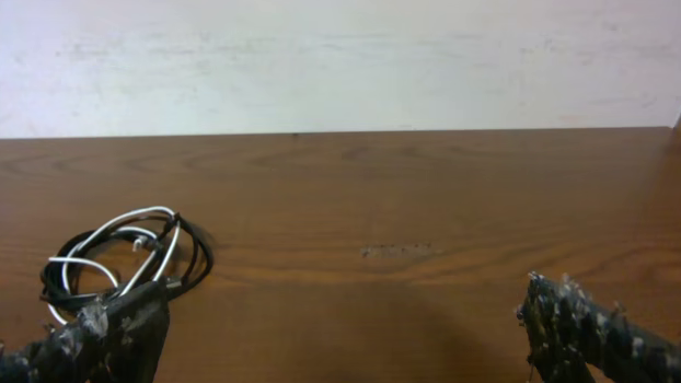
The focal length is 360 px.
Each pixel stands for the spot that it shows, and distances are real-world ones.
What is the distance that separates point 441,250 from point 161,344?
0.309m

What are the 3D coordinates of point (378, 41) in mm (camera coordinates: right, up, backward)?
(57, 230, -540)

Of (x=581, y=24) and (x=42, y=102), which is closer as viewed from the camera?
(x=581, y=24)

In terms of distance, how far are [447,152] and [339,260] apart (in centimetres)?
28.6

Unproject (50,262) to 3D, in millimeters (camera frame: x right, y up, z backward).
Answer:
(-271, -66, -327)

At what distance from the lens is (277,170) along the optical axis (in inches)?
20.07

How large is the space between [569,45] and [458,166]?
10.49 inches

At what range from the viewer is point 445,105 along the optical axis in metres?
0.593

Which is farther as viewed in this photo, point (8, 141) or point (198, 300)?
point (8, 141)

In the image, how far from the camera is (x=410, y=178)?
1.579 ft

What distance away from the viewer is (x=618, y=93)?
1.908ft

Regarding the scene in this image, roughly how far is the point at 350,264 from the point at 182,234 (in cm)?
19.2

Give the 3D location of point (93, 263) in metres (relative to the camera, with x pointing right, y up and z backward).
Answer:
(-0.238, -0.069, -0.337)

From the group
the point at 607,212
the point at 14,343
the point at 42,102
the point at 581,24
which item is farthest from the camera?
the point at 42,102

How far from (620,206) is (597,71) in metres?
0.266

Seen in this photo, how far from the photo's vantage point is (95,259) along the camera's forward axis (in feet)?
1.173

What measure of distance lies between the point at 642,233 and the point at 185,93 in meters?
0.647

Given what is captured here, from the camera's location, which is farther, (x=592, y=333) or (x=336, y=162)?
(x=336, y=162)

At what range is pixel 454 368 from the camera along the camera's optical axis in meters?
0.254

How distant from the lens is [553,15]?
0.521m

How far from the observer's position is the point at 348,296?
1.027 ft

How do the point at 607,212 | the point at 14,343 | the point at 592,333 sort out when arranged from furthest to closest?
1. the point at 607,212
2. the point at 14,343
3. the point at 592,333

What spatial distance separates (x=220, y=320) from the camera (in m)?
0.293
